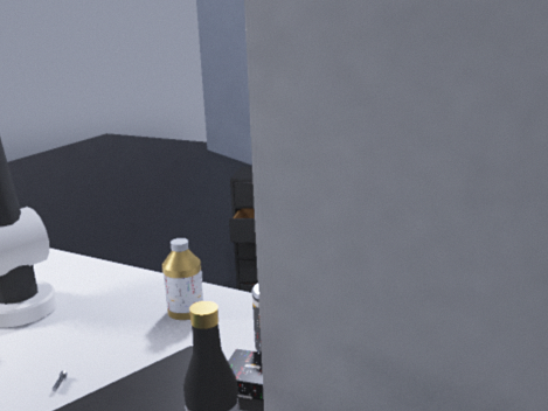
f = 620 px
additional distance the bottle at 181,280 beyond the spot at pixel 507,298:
55.5 cm
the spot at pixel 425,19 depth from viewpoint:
49.1 cm
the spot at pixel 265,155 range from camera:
60.5 cm
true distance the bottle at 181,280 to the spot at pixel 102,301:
20.7 cm
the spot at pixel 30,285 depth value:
112.2 cm
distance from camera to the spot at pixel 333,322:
62.0 cm
